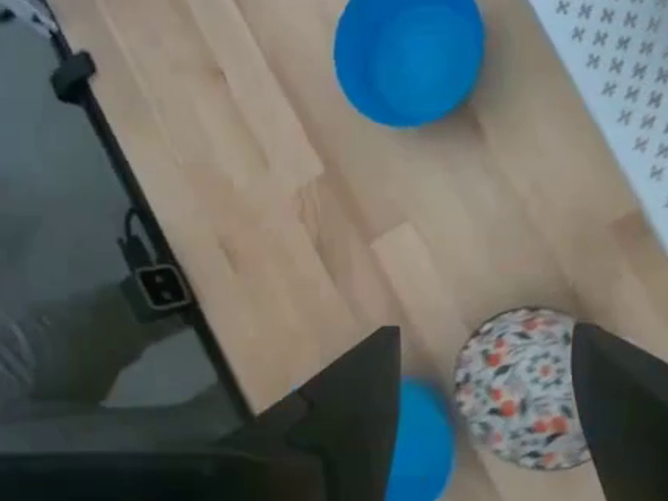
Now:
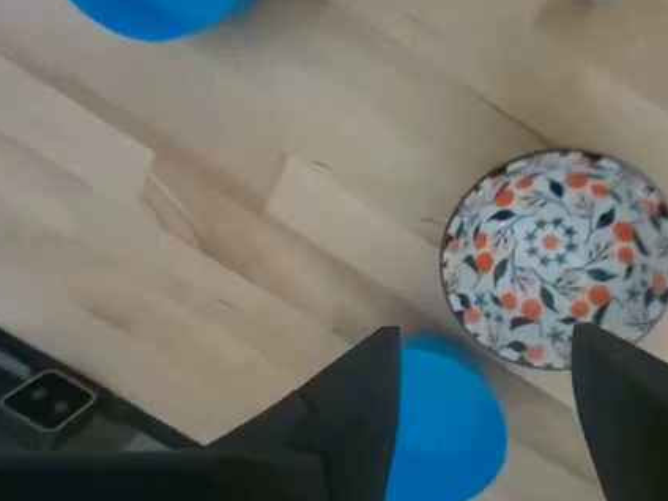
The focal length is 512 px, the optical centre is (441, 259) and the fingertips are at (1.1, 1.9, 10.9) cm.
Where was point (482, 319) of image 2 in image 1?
[472, 395]
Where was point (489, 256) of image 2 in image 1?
[499, 357]
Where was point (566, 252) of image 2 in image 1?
[551, 383]
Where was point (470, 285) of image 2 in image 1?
[476, 369]
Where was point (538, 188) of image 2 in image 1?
[554, 331]
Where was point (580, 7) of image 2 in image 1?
[641, 231]
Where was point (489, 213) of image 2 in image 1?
[514, 329]
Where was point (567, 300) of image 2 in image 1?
[535, 415]
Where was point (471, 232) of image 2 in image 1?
[496, 335]
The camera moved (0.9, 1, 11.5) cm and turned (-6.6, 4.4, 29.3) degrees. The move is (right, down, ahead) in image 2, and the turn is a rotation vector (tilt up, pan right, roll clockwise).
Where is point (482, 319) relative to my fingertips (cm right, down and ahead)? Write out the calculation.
In image 1: (472, 395)
Lens distortion: small
With the camera's turn undone = (472, 395) rotated by (6.6, -4.4, -29.3) degrees = (480, 314)
Disparity in y = 314 - 319 = -5 px, too small to triangulate
Depth by eye ≈ 29.0 cm
Right of the camera = (x - centre x) * depth / focal length = (482 - 441) * 29.0 / 512 = 2.3 cm
Down from the camera = (y - centre y) * depth / focal length = (319 - 259) * 29.0 / 512 = 3.4 cm
From the fingertips = (right, down, depth) - fingertips = (2.3, 3.4, 29.0) - (1.1, 1.9, 10.9) = (1.2, 1.5, 18.1) cm
Between the fingers? no
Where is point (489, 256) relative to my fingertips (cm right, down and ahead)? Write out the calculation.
In image 1: (499, 357)
Lens distortion: small, but the point shifts too little to triangulate reliably
Depth by eye ≈ 30.6 cm
Right of the camera = (x - centre x) * depth / focal length = (489 - 441) * 30.6 / 512 = 2.9 cm
Down from the camera = (y - centre y) * depth / focal length = (256 - 259) * 30.6 / 512 = -0.2 cm
From the fingertips = (right, down, depth) - fingertips = (2.9, -0.2, 30.6) - (1.1, 1.9, 10.9) = (1.8, -2.1, 19.7) cm
Between the fingers? no
